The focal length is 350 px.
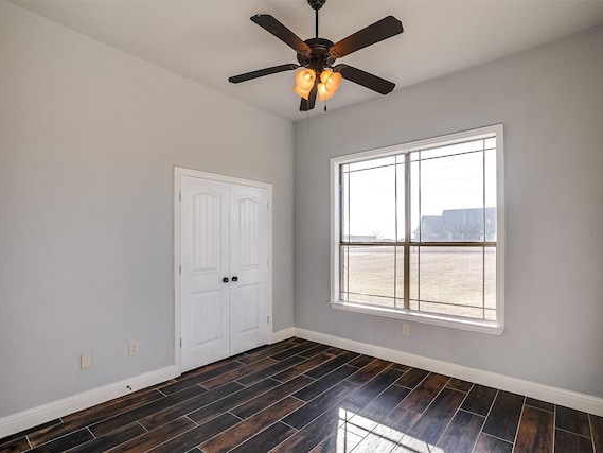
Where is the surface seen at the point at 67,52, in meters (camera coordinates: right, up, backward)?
(-1.88, 1.39, -2.78)

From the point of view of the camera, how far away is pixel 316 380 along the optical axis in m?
3.39

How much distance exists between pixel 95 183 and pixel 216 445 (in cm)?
226

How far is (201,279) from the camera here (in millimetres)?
3741

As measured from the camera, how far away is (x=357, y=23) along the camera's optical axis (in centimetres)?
268

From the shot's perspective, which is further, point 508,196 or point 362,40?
point 508,196

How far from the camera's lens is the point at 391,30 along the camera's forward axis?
2067 millimetres

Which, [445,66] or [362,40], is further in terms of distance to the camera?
[445,66]

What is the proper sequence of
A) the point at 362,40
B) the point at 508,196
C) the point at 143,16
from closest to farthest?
the point at 362,40, the point at 143,16, the point at 508,196

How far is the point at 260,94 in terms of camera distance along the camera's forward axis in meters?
4.01

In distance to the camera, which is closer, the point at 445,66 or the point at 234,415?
the point at 234,415

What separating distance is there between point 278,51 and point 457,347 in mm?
3269

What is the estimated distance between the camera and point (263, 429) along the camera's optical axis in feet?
8.36

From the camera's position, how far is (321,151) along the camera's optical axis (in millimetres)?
4598

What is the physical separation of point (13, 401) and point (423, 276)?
3.71 m

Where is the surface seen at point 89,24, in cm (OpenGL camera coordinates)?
(-168, 159, -275)

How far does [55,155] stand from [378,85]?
8.38 feet

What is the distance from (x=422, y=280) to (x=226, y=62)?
3.00 meters

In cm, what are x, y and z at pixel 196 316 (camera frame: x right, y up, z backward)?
(-111, -96, -369)

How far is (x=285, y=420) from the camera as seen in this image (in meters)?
2.66

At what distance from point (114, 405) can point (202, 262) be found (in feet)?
4.85

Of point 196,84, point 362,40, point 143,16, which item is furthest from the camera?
point 196,84

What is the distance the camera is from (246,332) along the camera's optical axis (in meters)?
4.21
